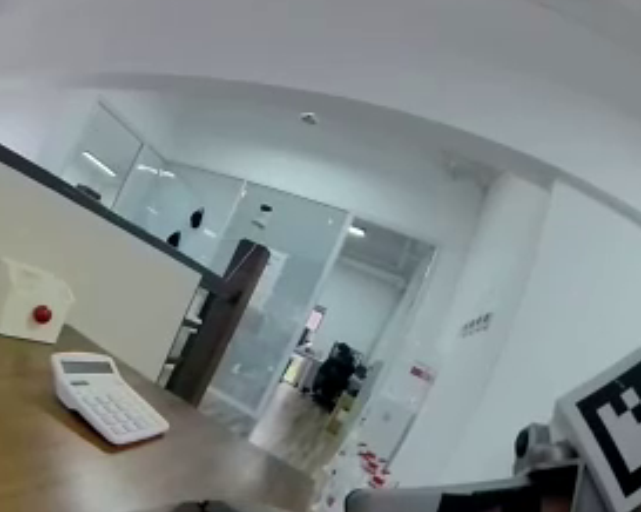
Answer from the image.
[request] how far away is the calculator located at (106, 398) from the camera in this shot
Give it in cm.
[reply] 34.4 cm.
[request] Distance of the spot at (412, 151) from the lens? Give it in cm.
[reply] 381.7 cm.
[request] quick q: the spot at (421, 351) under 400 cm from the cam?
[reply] Yes.
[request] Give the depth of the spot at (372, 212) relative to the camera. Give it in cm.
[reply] 369.7 cm.
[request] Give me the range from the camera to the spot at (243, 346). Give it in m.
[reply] 3.527 m.
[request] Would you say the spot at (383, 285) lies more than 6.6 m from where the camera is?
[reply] No.
